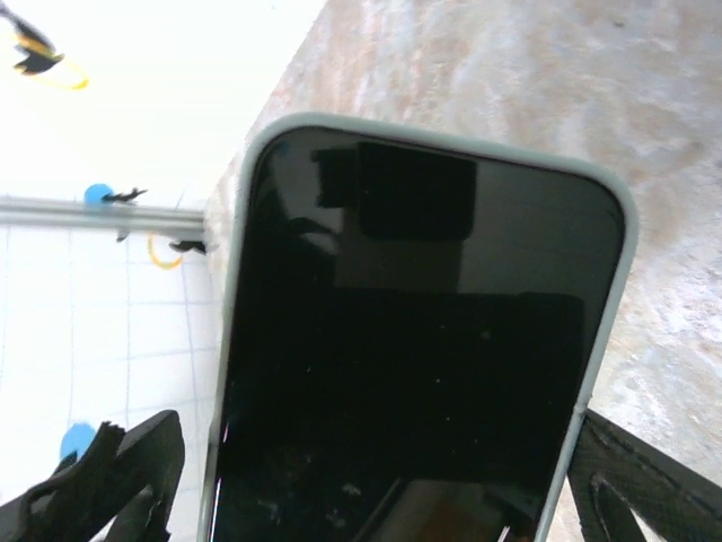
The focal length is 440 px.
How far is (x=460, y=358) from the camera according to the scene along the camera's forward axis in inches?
3.35

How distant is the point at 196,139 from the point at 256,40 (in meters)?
0.201

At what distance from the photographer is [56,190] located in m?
0.676

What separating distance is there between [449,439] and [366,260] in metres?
0.041

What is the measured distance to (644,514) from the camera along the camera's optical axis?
68 millimetres

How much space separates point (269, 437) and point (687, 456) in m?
0.175

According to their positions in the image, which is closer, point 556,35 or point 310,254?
point 310,254

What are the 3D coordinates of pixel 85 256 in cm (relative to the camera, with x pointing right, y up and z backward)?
(-46.7, 2.5, -72.9)

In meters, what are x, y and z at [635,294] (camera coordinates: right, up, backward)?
(0.117, -0.010, -0.190)

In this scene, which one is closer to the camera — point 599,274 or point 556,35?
point 599,274

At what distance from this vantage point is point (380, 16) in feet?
1.134

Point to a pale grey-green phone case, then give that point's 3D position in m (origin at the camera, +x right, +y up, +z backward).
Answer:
(618, 260), at (0.046, 0.002, -0.079)

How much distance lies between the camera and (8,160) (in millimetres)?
591

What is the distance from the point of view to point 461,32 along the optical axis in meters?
0.274

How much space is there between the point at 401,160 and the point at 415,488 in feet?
0.216

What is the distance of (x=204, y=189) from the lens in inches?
29.69

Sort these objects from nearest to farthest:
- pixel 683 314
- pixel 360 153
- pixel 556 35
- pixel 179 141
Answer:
pixel 360 153 → pixel 683 314 → pixel 556 35 → pixel 179 141

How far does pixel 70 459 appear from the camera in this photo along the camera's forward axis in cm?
63.4
